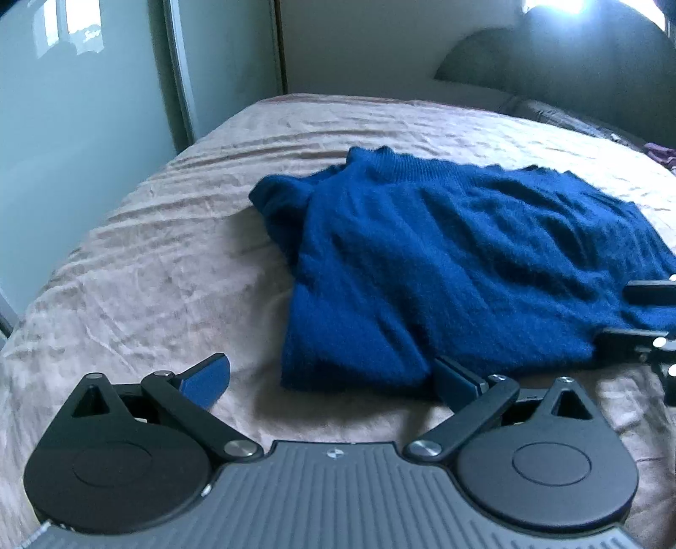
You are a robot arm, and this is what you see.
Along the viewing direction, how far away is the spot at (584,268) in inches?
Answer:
7.5
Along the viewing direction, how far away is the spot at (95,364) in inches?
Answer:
6.1
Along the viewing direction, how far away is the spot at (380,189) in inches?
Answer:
10.4
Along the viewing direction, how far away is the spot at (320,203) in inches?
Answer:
8.5
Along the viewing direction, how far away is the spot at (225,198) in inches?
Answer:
11.4
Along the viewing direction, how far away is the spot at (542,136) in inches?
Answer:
19.4
